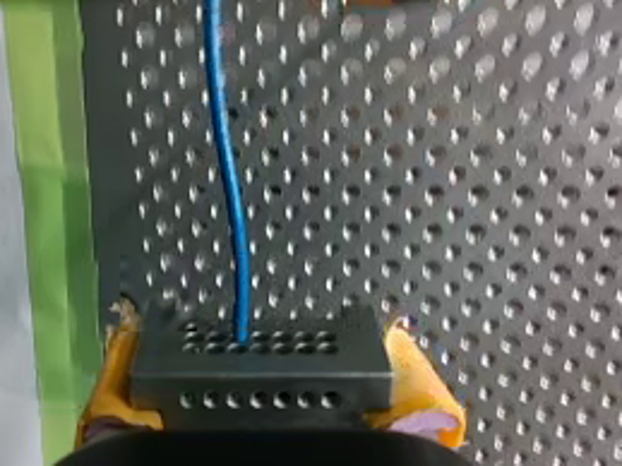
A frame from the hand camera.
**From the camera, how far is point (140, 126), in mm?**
366mm

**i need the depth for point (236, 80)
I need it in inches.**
13.9in

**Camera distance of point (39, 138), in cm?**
37.5cm

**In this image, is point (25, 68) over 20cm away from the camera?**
yes

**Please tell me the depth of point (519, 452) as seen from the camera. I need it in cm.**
40.3cm

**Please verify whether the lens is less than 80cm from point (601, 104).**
yes

